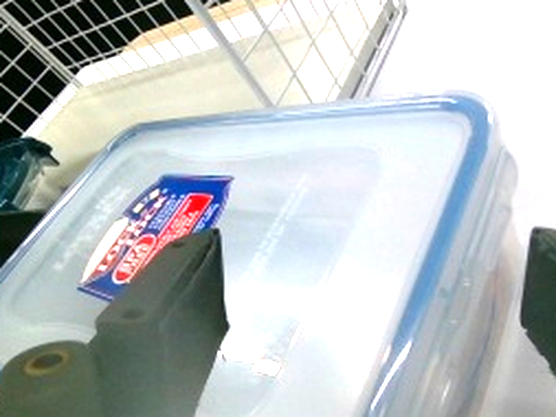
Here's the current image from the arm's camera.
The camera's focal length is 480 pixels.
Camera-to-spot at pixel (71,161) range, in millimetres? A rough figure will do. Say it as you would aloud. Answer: Four hundred twenty-five millimetres
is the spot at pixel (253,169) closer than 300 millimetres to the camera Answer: Yes
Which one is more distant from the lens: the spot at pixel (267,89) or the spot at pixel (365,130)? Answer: The spot at pixel (267,89)
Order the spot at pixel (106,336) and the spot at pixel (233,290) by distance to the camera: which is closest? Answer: The spot at pixel (106,336)
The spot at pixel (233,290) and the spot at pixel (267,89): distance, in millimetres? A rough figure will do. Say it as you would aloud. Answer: Two hundred ten millimetres
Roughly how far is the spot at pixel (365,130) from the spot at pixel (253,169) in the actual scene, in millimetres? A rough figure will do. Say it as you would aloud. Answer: Forty-one millimetres
